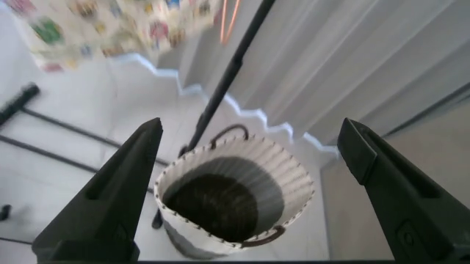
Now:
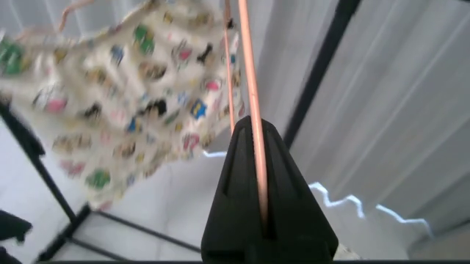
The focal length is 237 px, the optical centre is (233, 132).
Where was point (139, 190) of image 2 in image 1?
[79, 96]
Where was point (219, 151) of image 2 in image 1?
[171, 69]
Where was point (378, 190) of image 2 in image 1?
[308, 119]
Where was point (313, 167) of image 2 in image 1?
[258, 94]
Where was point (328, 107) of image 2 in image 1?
[281, 32]
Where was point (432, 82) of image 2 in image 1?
[368, 19]
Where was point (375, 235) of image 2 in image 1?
[300, 157]
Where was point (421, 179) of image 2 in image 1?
[342, 111]
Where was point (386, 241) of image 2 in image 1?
[307, 162]
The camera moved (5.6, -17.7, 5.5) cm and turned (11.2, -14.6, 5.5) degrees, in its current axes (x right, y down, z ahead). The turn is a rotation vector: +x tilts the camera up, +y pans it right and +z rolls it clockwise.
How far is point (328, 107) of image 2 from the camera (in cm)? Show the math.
Match in image 1: (281, 32)
Lens distortion: small
Corrected for the turn = (281, 32) rotated by (-11.2, 14.6, -5.5) degrees = (335, 70)
Parallax in y = 70 - 107 = -37 px
Pixels from centre = 70 - 132 = -62 px
Depth = (focal length * move down - pixels from centre * move ahead) / parallax = (237 * (-17.7) - (-62) * 5.5) / (-37) = (-4194.9 - (-341)) / (-37) = -3853.9 / (-37) = 104.2 cm
